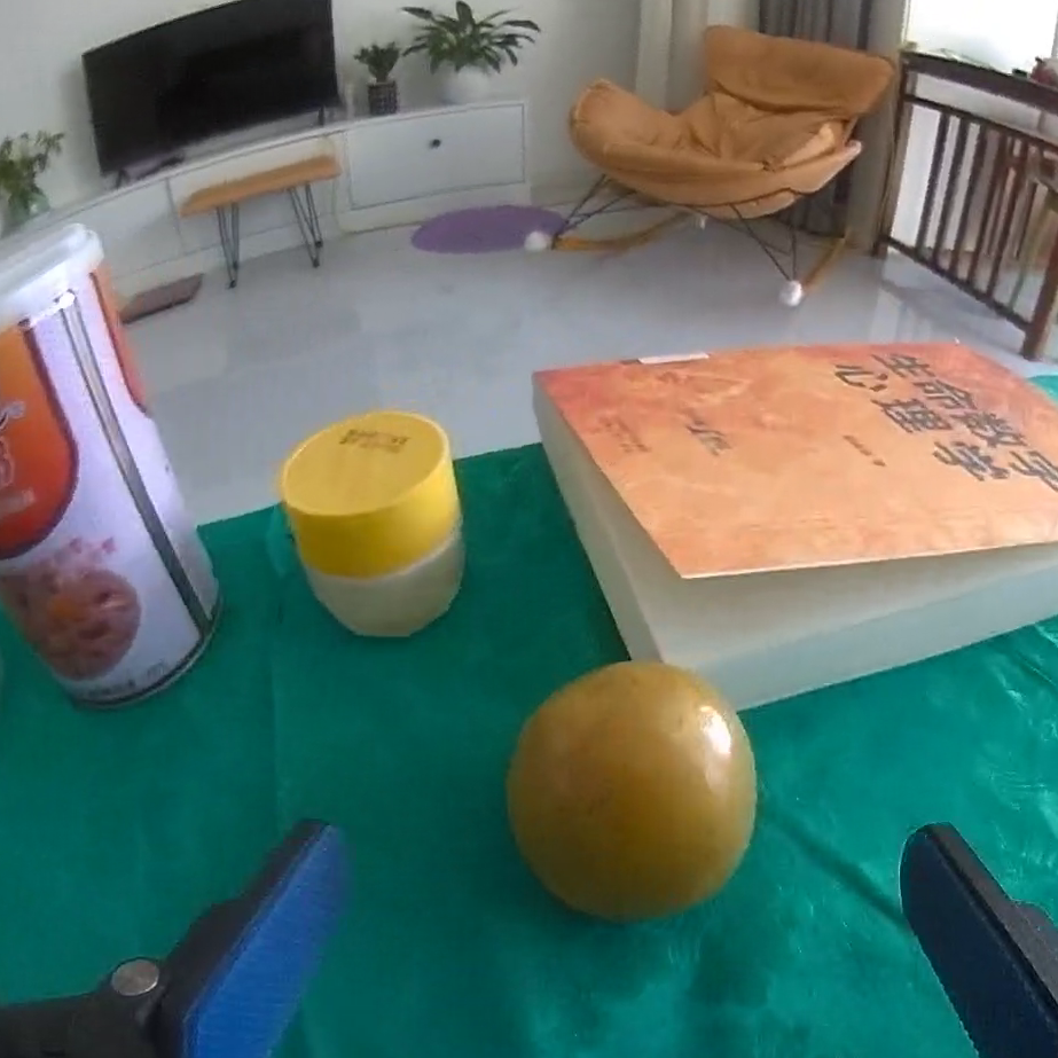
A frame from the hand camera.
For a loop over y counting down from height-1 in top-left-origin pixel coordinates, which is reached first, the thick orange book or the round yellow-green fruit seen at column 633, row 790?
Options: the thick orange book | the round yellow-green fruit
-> the round yellow-green fruit
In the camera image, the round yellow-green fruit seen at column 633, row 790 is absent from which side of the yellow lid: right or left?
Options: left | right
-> left
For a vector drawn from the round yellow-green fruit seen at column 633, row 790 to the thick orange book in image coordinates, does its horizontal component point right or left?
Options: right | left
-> right
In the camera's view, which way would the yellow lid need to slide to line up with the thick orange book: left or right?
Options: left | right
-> right
